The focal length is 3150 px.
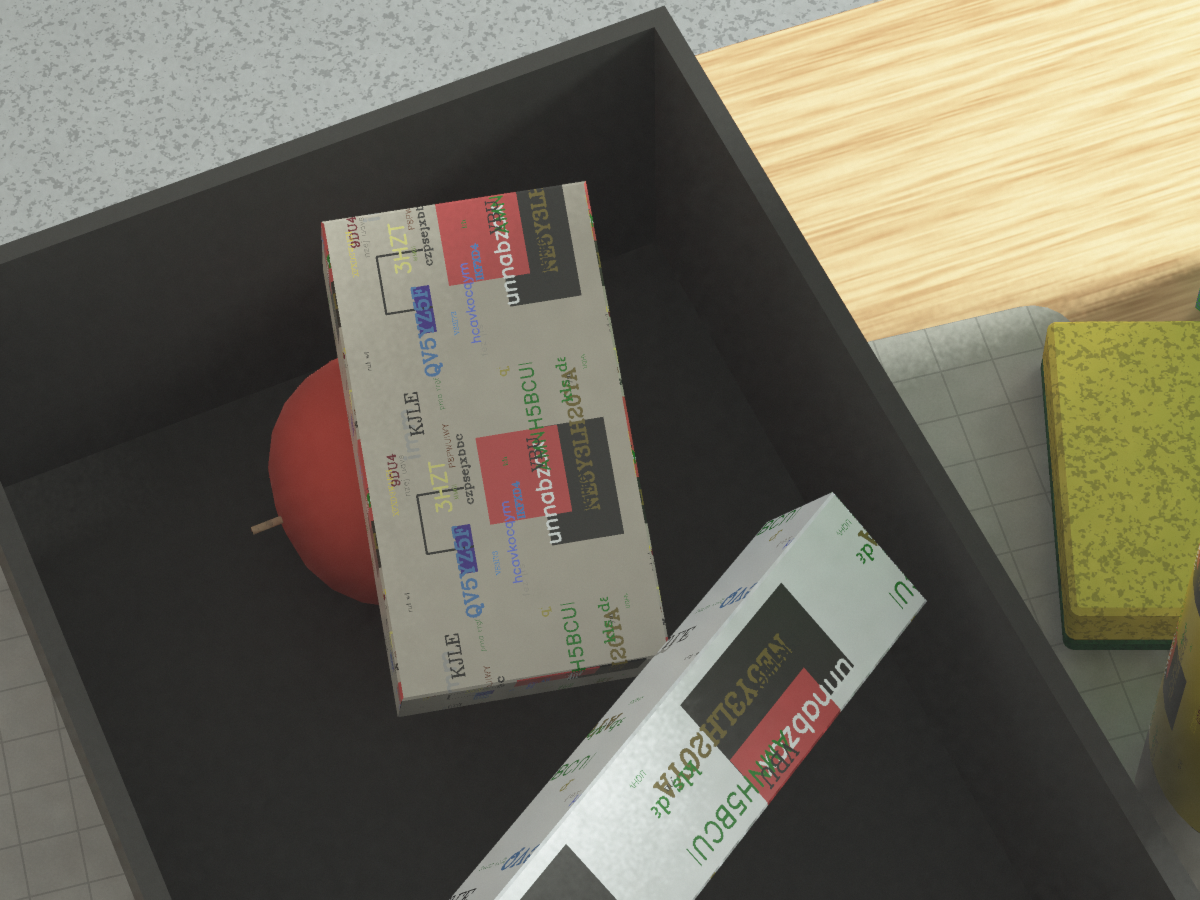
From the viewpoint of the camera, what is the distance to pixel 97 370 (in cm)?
103.3

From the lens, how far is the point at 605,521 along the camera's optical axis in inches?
35.67

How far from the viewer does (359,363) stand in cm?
90.8

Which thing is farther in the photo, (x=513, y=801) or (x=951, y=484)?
(x=513, y=801)

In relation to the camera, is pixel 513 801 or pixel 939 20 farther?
pixel 939 20

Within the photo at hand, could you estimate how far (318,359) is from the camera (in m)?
1.081

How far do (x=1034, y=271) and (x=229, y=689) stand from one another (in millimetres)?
320

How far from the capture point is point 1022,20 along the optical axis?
1.170m

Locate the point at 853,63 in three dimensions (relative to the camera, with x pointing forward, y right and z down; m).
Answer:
(1.161, 0.093, -0.143)

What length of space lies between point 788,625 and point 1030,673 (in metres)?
0.072

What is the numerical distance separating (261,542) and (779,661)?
0.783ft

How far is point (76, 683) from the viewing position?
890mm

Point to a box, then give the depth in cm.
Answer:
(492, 448), 90.7 cm

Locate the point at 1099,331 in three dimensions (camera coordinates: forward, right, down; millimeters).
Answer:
(1060, 168, -40)

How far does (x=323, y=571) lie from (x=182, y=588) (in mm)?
68

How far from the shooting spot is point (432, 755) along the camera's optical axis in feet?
3.300

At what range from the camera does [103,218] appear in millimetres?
977

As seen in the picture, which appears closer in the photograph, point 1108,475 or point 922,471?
point 922,471
